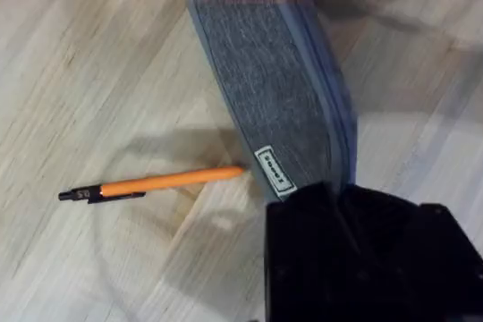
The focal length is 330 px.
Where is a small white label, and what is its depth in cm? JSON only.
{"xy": [283, 184], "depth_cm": 23.5}
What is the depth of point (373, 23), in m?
0.29
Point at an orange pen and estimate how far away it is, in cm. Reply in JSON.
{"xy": [128, 189], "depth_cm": 25.8}
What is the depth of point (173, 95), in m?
0.27
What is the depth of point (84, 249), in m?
0.26
